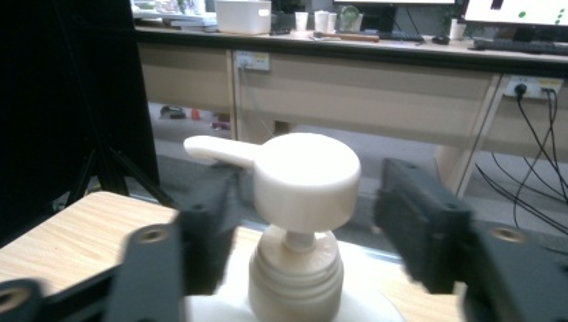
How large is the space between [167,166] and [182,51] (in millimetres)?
673

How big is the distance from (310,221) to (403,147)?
221.8 centimetres

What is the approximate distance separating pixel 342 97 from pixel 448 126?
499mm

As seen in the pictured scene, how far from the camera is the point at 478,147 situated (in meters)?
1.35

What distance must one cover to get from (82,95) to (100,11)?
318mm

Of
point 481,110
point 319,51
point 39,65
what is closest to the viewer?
point 319,51

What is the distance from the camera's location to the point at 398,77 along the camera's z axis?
131.7 centimetres

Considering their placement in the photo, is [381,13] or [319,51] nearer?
[319,51]

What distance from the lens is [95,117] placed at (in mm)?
1208

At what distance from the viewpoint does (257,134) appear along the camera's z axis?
1.74 metres

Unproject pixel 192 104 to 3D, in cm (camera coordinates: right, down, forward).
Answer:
(-51.8, -31.8, 168.3)

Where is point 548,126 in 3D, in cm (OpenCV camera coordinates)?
(109.1, -14.1, 121.8)

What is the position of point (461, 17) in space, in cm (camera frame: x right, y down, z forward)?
(85.0, -68.7, 140.7)

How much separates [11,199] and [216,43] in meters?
0.95

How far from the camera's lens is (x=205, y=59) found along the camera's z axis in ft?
4.99

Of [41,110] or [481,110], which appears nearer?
[41,110]

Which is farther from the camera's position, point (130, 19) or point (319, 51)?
point (130, 19)

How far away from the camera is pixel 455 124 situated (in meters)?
1.35

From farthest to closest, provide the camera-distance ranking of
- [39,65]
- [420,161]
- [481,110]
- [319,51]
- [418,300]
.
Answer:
[420,161] > [481,110] > [39,65] > [319,51] > [418,300]

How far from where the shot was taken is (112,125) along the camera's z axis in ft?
4.22

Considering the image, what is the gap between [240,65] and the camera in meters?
1.48

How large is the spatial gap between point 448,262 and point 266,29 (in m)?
1.56

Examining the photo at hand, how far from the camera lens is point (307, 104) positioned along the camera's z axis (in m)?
1.50
